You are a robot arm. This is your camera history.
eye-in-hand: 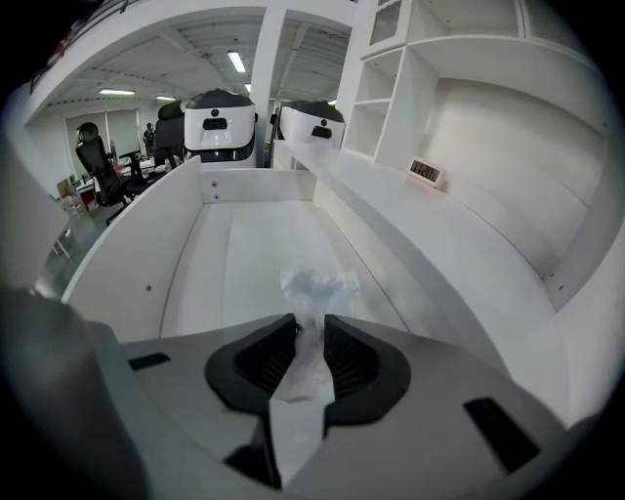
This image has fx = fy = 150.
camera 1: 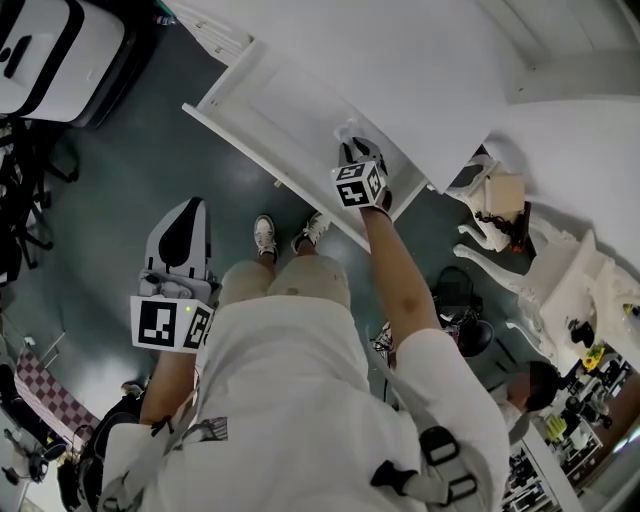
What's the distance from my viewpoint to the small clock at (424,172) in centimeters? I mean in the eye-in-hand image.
41.7

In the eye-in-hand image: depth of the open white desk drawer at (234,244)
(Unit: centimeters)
21.5

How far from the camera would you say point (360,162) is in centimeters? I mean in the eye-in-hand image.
37.1

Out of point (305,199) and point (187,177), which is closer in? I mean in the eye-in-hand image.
point (187,177)

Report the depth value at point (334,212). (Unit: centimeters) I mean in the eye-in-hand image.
30.6

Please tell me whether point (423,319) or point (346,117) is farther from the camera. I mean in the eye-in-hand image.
point (346,117)

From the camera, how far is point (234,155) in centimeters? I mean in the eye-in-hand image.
89.7

